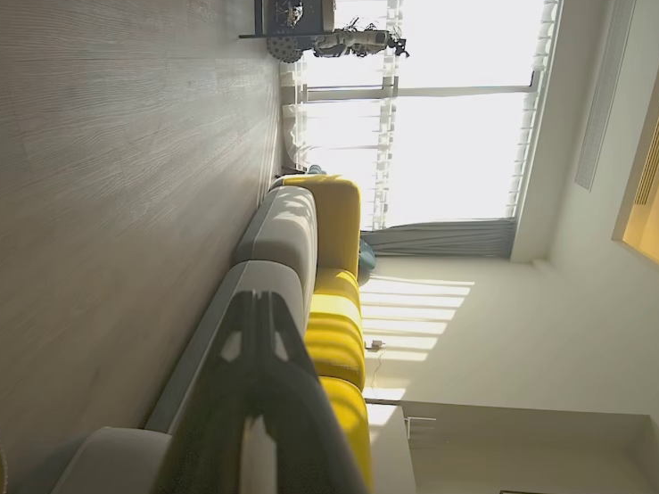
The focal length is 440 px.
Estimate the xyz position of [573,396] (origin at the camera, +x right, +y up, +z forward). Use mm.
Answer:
(1451, -899, 2784)

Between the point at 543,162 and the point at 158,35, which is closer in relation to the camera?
the point at 158,35

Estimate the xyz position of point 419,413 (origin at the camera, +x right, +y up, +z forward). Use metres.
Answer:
(0.505, -0.956, 2.572)

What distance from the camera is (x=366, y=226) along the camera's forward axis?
443.9 centimetres

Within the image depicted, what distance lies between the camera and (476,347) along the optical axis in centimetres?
313.9

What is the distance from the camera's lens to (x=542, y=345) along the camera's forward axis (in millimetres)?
3248

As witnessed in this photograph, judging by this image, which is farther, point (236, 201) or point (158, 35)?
point (236, 201)

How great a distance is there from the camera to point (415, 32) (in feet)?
12.545

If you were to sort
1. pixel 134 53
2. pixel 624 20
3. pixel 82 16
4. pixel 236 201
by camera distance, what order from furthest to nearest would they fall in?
1. pixel 624 20
2. pixel 236 201
3. pixel 134 53
4. pixel 82 16

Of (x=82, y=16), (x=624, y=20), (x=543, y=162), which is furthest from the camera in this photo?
(x=543, y=162)

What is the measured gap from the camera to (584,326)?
3.569 metres

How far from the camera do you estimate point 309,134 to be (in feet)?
13.254

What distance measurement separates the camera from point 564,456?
2741 mm

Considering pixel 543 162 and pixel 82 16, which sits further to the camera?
pixel 543 162

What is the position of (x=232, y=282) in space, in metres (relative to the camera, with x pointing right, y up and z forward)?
(-0.386, -0.139, 1.679)

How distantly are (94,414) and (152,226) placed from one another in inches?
19.57

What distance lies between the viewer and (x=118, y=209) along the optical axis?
3.091 feet

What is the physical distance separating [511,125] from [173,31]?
3681 millimetres

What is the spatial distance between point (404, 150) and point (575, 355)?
7.116 ft

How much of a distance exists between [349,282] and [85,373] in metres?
2.372

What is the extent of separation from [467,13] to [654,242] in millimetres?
2318

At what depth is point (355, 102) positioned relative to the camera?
3.983 m

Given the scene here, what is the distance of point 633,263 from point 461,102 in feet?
6.153
